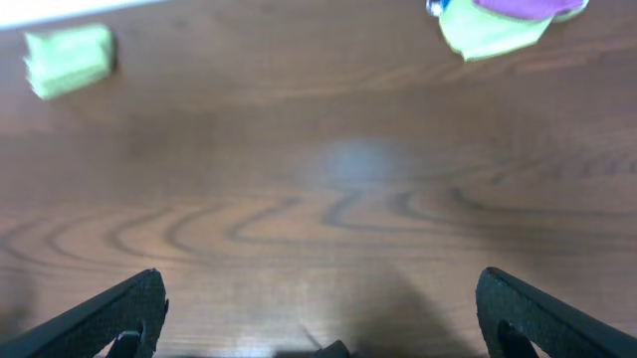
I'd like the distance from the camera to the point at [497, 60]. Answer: 499 millimeters
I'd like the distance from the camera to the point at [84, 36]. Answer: 654 millimeters
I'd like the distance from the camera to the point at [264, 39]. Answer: 610 millimeters
